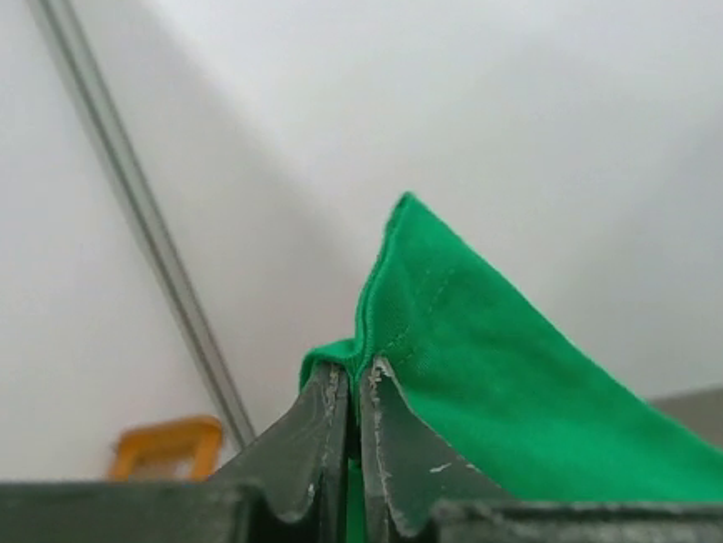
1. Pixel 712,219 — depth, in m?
It's about 0.780 metres away.
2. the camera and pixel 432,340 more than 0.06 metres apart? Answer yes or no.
Yes
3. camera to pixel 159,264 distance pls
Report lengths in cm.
78.3 centimetres, roughly.
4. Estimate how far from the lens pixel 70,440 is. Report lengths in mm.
Maybe 553 millimetres.
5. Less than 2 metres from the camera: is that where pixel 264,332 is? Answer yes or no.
Yes
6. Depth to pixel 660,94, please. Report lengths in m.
Depth: 0.713 metres.
